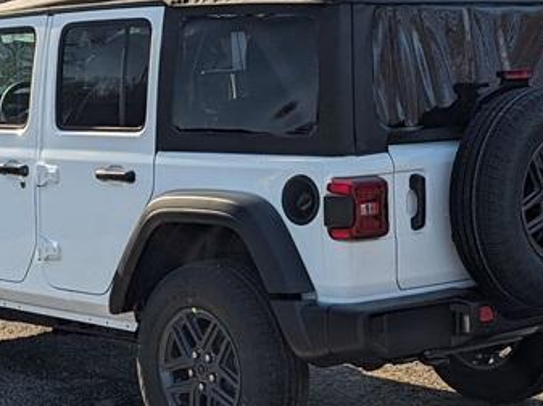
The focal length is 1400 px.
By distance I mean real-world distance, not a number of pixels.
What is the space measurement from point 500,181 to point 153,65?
1550mm

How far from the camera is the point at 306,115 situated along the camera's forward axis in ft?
17.0

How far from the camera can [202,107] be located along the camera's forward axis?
558cm

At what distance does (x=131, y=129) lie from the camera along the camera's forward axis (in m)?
5.83

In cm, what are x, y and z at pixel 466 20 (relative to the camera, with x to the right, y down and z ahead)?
(77, -72, 557)

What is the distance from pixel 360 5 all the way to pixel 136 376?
2.72 metres

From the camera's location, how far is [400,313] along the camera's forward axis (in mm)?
5029

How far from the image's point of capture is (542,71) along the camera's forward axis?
5.88m

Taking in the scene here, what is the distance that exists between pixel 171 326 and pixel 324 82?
117 centimetres

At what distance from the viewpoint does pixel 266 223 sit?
5105 millimetres

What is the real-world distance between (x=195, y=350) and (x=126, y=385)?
1534mm

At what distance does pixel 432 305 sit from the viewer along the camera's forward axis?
16.8ft

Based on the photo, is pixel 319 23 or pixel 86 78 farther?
pixel 86 78

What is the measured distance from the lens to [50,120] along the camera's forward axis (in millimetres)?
6228

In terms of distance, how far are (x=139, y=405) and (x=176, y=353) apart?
107 centimetres

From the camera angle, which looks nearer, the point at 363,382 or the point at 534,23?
the point at 534,23

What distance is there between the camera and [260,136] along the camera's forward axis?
530 centimetres

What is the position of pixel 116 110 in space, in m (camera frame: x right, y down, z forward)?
(-0.66, -0.39, 5.93)

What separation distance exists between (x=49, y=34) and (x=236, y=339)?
1.88 m

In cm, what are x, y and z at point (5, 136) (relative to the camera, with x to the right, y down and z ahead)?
(-123, -31, 646)

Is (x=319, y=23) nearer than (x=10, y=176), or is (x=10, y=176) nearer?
(x=319, y=23)
